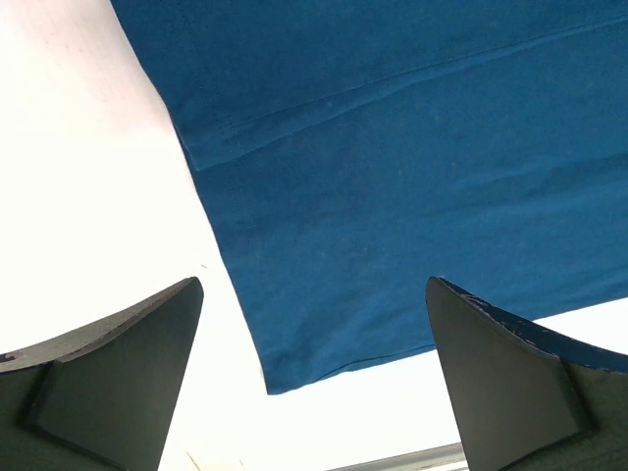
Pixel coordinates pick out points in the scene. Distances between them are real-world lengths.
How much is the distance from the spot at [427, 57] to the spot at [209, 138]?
4.6 in
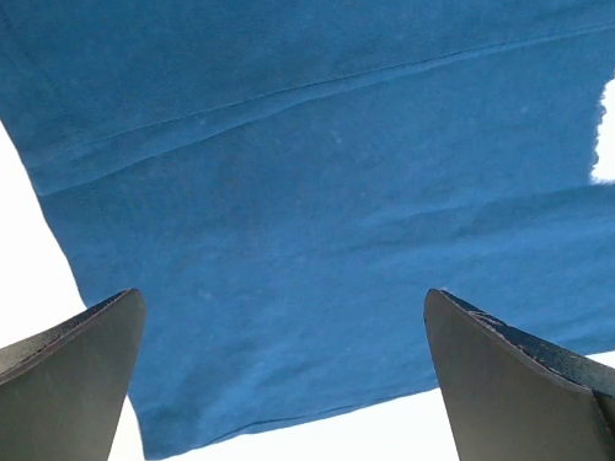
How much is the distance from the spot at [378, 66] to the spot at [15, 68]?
5.6 in
